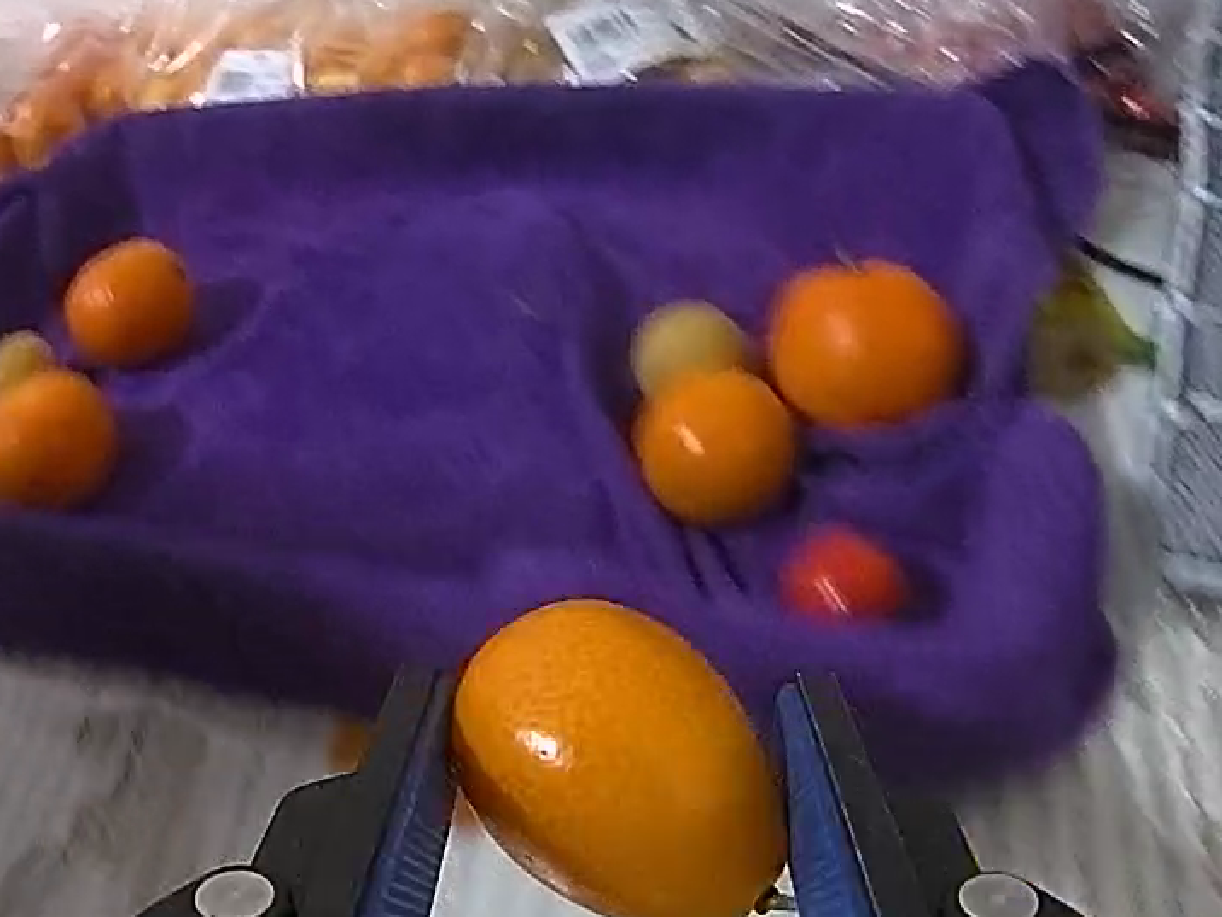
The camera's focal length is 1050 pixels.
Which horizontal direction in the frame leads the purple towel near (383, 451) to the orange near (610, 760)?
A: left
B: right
B

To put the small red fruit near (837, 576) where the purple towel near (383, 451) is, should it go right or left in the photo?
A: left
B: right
A

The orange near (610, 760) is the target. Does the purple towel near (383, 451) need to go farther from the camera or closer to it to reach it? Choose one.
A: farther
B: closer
B

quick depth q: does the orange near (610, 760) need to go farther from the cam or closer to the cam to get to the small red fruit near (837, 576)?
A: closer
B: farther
B

